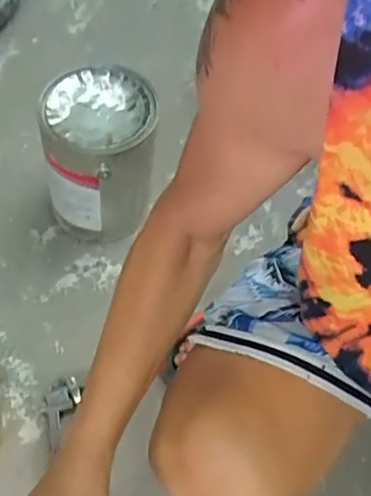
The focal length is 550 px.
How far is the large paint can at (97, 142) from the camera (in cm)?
81.0
